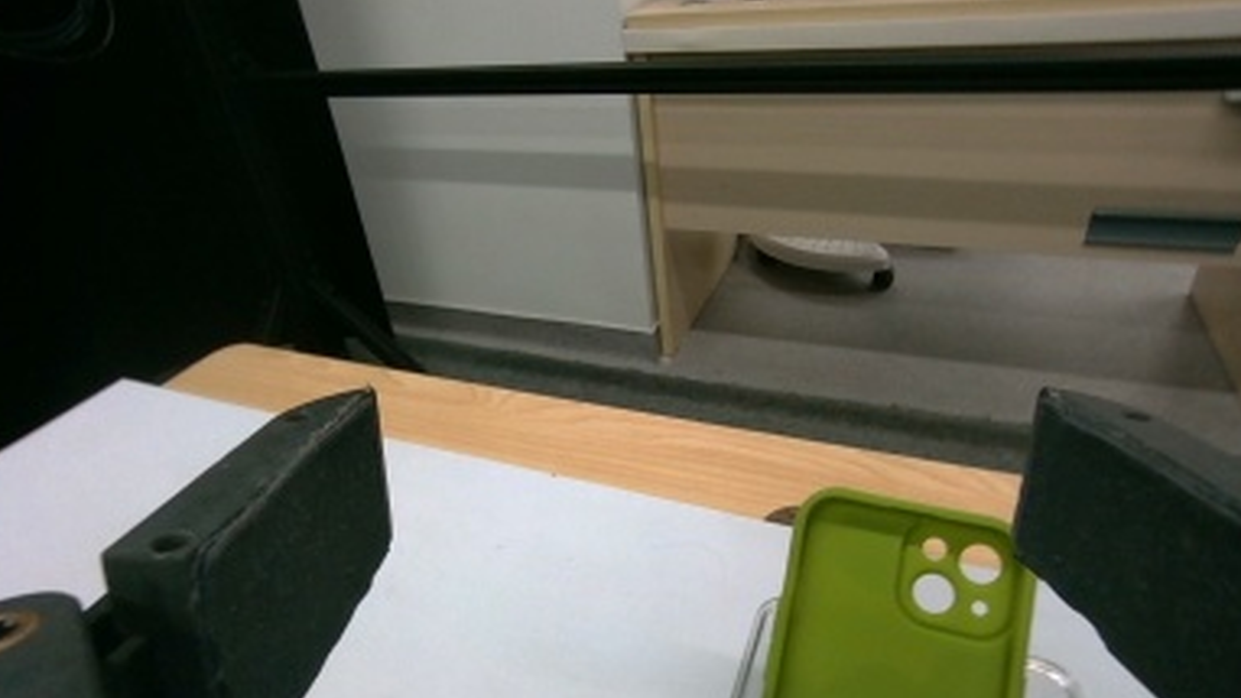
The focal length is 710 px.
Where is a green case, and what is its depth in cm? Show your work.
Position in the image: (895, 663)
Edges: (778, 621), (1025, 659)
Size in pixels = √((1025 - 778)² + (659 - 621)²) = 250 px
Actual size ≈ 7.6 cm
Distance = focal length · actual size / size in pixels = 710 · 7.6 / 250 = 21.6 cm
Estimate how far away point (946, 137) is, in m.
1.198
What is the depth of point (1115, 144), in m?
1.108
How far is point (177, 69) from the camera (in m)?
1.287
